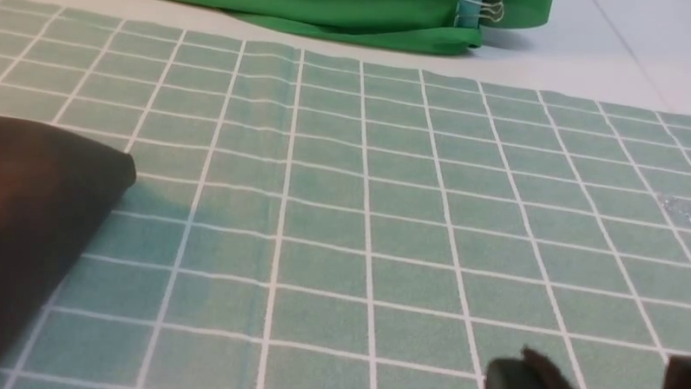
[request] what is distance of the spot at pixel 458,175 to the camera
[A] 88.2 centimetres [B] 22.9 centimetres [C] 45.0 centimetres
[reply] C
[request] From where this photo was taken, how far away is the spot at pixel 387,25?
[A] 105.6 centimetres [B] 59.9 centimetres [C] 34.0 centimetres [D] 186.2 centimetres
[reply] B
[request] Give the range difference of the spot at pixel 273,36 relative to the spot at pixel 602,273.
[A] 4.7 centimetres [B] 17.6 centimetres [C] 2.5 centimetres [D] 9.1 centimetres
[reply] B
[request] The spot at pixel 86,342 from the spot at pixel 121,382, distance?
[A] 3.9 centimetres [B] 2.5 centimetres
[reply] B
